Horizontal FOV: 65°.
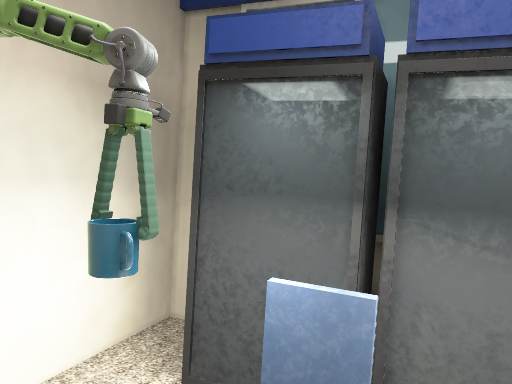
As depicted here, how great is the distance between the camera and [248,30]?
2.293 metres

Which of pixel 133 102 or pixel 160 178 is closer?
pixel 133 102

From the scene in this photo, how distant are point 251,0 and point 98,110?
1.552m

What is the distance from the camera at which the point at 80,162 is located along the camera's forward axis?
2.700 metres

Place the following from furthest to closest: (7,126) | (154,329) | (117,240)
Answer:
1. (154,329)
2. (7,126)
3. (117,240)

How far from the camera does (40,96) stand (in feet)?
7.831

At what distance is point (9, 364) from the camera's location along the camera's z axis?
2.339 m

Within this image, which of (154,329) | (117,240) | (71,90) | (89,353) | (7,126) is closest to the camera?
(117,240)

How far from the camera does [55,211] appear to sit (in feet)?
8.358

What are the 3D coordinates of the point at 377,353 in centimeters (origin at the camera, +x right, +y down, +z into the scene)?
(62.3, 82.8, 207.0)

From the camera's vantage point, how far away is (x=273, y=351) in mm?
1678

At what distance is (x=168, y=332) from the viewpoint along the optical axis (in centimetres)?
344.8

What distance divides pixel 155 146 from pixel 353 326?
2416 millimetres

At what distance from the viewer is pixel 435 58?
77.13 inches

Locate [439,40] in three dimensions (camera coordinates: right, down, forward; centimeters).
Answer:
(87.9, -72.5, 193.2)

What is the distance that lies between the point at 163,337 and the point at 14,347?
3.977 feet

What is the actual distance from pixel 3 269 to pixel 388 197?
2.132 meters

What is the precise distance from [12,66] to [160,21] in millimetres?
1457

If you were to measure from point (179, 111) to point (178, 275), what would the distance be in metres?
1.520

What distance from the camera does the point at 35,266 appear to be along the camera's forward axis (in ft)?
8.025

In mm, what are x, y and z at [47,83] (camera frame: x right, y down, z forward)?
(-1252, -651, 2423)

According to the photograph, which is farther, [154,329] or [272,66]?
[154,329]
